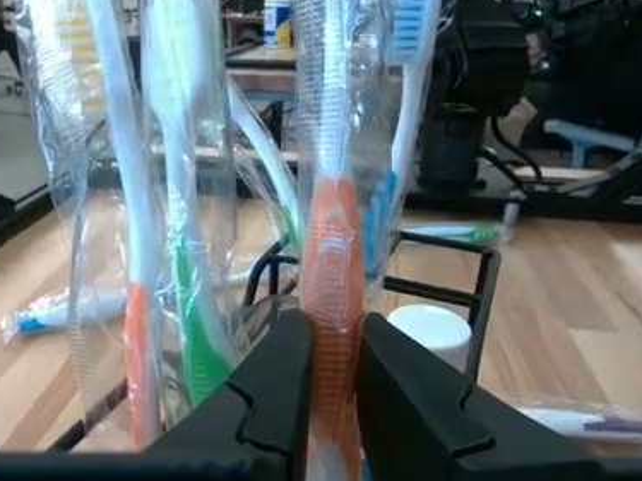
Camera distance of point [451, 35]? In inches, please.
18.8
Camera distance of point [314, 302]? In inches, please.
3.9
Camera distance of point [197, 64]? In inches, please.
4.2
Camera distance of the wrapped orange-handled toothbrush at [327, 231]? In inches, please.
3.9
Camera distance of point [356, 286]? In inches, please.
3.9
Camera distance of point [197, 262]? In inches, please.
4.3
